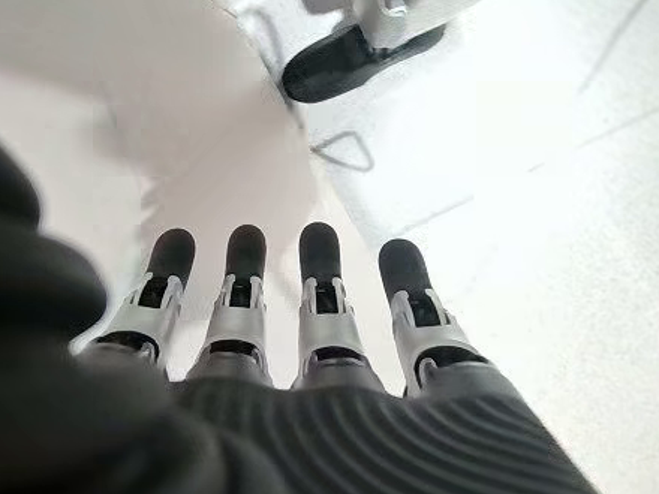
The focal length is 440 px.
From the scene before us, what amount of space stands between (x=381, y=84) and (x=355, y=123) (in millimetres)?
49

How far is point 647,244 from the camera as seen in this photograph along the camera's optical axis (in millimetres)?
541

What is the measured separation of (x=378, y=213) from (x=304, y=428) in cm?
48.0

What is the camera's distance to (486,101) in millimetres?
523

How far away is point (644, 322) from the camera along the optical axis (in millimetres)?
551

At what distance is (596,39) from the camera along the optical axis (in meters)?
0.507

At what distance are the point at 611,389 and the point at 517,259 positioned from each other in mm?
179

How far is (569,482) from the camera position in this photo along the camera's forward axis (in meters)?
0.067

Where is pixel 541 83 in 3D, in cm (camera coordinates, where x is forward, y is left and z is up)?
(51.8, -21.6, 17.2)

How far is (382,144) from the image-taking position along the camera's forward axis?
0.530m

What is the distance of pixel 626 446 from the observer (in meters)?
0.567

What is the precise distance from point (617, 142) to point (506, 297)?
19.3 centimetres

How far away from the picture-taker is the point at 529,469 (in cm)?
6.7

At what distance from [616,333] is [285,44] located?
1.597ft

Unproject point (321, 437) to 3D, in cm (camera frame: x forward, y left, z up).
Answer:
(6.5, 0.1, -2.8)

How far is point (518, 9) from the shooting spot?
50.4cm

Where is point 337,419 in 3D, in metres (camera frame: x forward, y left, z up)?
(0.069, -0.001, -0.026)

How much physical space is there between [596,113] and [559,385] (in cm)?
29.9
